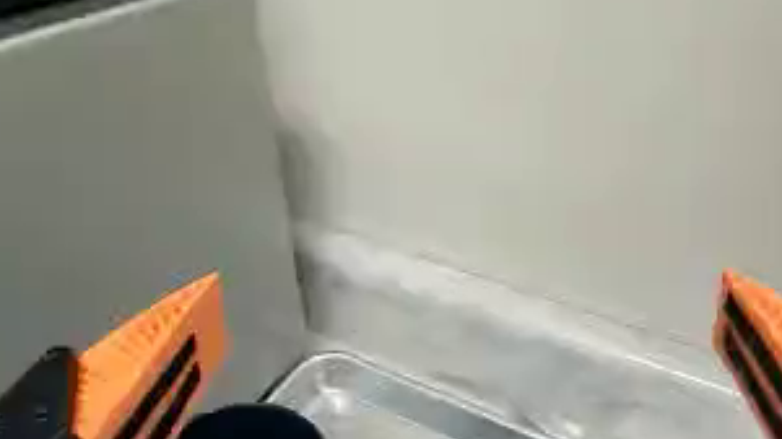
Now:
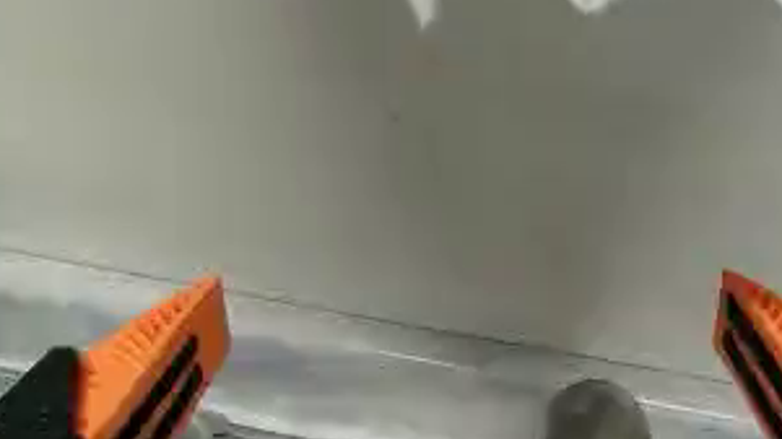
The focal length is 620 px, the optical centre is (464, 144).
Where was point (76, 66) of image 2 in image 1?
[555, 65]
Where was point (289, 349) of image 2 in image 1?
[693, 396]
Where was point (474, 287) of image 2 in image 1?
out of view
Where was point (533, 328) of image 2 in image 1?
out of view
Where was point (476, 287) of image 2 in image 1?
out of view
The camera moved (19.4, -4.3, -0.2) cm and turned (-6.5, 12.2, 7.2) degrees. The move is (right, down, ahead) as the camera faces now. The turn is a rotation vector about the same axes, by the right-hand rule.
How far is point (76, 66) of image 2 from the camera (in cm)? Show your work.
Match in image 1: (555, 65)
Lens distortion: small
With the camera's turn undone = (555, 65) rotated by (6.5, -12.2, -7.2) degrees = (408, -10)
Parallax in x = 408 - 76 = 332 px
Pixels from centre = 408 - 464 = -56 px
Depth = (focal length * move right - pixels from centre * move ahead) / parallax = (620 * 19.4 - (-56) * (-0.2)) / 332 = (12028 - 11.2) / 332 = 12016.8 / 332 = 36.2 cm
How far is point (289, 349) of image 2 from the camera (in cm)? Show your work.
Match in image 1: (693, 396)
Lens distortion: small
With the camera's turn undone = (693, 396) rotated by (6.5, -12.2, -7.2) degrees = (569, 286)
Parallax in x = 569 - 289 = 280 px
Pixels from centre = 569 - 464 = 105 px
Depth = (focal length * move right - pixels from centre * move ahead) / parallax = (620 * 19.4 - 105 * (-0.2)) / 280 = (12028 - (-21)) / 280 = 12049 / 280 = 43.0 cm
